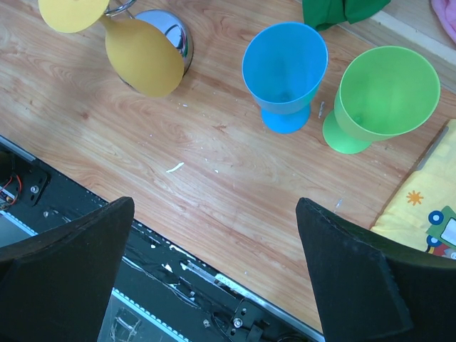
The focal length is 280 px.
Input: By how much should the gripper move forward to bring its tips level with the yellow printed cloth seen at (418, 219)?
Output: 10.3 centimeters.
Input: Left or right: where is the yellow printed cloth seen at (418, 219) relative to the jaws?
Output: Right.
